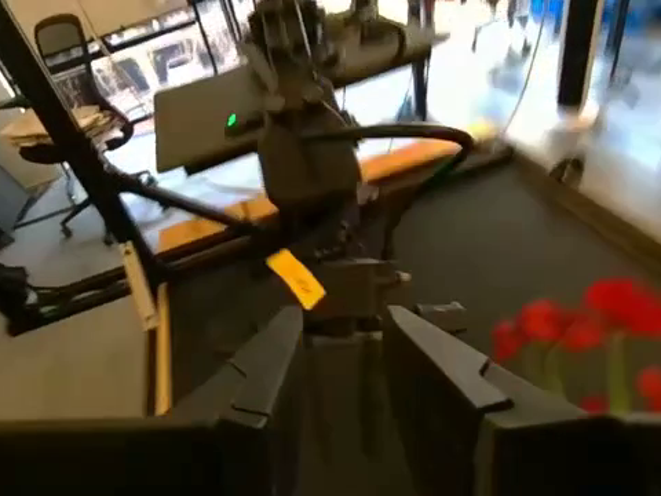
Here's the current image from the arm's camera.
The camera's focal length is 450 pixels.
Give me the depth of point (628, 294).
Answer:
About 59.9 centimetres
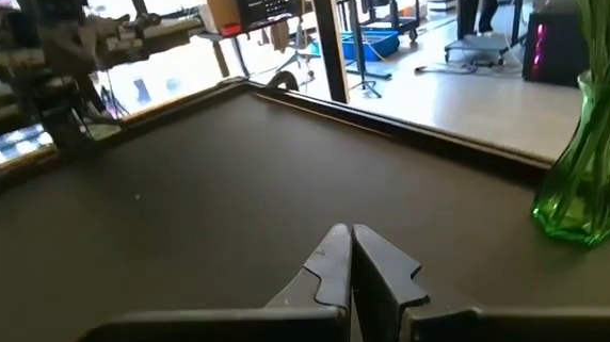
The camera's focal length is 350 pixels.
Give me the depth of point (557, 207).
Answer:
About 27.1 centimetres
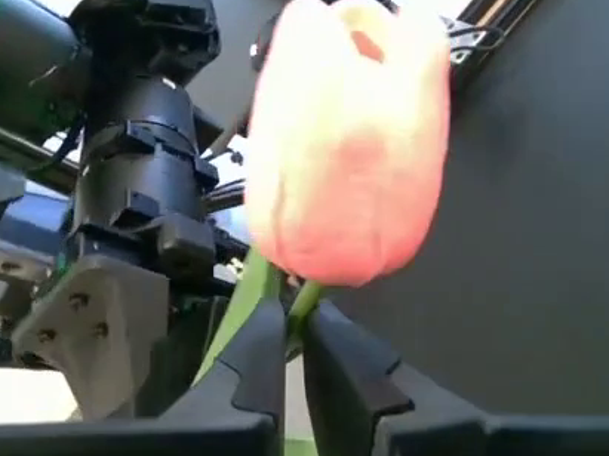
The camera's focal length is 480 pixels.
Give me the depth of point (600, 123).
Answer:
About 52.3 centimetres
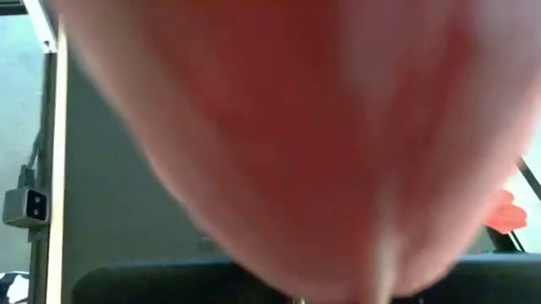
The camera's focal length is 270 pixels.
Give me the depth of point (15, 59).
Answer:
About 50.8 centimetres
